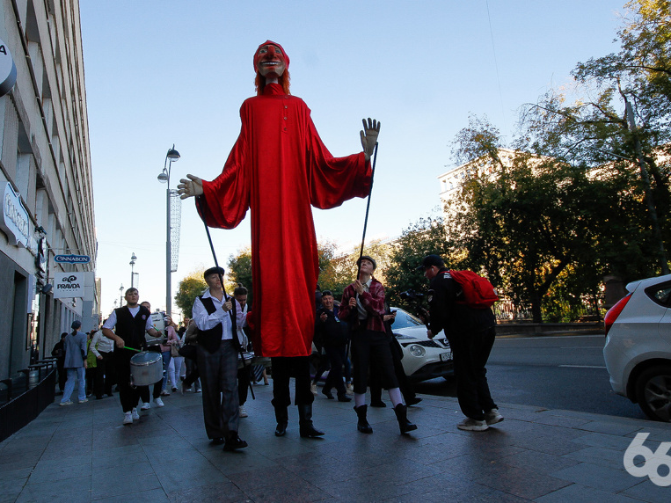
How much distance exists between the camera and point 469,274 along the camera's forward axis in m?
5.19

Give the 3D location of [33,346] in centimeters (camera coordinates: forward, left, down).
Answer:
(1385, 834, 261)

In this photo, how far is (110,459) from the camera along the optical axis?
15.4 feet

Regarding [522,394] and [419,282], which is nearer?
[522,394]

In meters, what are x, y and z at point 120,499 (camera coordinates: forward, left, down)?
(3.39, 1.44, 1.66)

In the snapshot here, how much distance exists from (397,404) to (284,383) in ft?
3.64

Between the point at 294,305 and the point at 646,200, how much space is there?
2205 centimetres

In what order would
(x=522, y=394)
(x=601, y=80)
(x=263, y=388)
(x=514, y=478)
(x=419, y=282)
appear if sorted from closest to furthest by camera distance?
(x=514, y=478) < (x=522, y=394) < (x=263, y=388) < (x=601, y=80) < (x=419, y=282)

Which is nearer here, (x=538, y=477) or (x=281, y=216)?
(x=538, y=477)

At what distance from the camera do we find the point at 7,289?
946cm

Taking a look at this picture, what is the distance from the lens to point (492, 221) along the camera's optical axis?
88.2 ft

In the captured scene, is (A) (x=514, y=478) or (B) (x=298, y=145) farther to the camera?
(B) (x=298, y=145)

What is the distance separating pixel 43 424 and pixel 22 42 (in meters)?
7.86

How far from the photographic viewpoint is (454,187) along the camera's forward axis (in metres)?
31.9

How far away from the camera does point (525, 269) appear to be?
28.2m

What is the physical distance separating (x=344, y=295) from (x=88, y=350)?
358 inches

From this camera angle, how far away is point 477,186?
27395mm

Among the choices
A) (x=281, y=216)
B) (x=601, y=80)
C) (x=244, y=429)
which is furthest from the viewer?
(x=601, y=80)

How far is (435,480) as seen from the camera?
3.39m

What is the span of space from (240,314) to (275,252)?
3.09 feet

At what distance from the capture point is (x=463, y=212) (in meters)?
30.7

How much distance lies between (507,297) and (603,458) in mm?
28495

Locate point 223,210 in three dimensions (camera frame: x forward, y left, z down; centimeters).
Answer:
(495, 109, -40)
